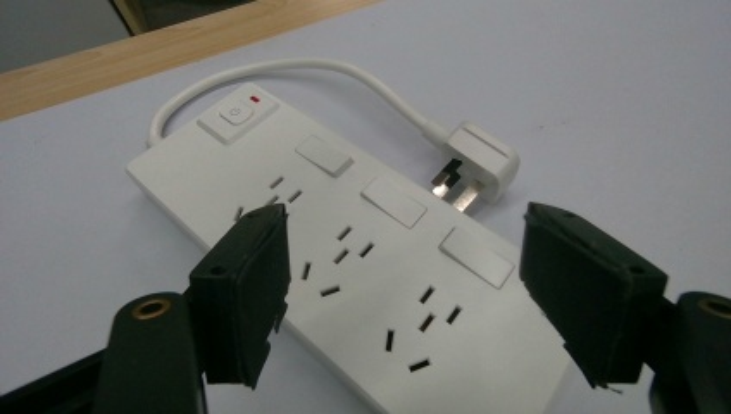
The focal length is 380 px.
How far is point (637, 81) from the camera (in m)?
0.252
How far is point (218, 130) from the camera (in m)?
0.198
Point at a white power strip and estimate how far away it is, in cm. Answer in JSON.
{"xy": [414, 314], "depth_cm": 14.6}
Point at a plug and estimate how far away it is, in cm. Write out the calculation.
Position in the image: (483, 163)
Edge pixels: (447, 154), (504, 191)
Apparent span = sqrt((504 - 447)^2 + (191 - 154)^2) = 68 px
Actual span: about 3.3 cm
Depth = focal length * actual span / apparent span = 380 * 3.3 / 68 = 18.4 cm
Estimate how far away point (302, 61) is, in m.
0.248
